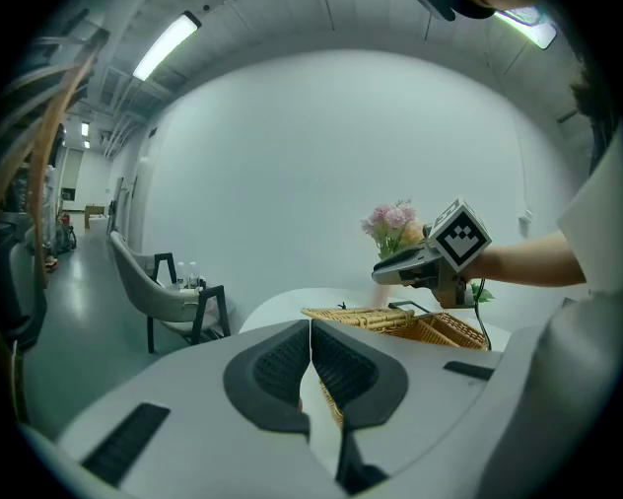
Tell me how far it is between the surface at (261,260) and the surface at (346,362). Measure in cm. 77.0 centimeters
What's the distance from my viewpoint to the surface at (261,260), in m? 0.782 meters
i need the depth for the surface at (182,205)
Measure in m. 0.987 meters
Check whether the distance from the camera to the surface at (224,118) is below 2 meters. yep
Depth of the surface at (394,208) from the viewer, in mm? 330 millimeters
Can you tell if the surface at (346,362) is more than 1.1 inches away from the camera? yep
